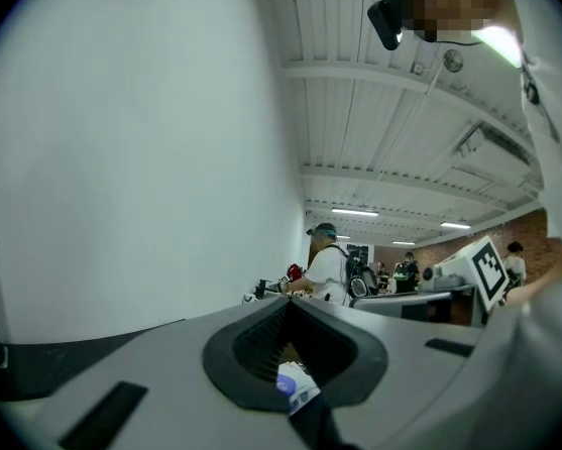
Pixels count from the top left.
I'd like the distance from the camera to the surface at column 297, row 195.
295.1 cm
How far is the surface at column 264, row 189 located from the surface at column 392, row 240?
582.9 cm
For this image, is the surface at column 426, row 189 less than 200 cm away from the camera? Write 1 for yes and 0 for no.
0
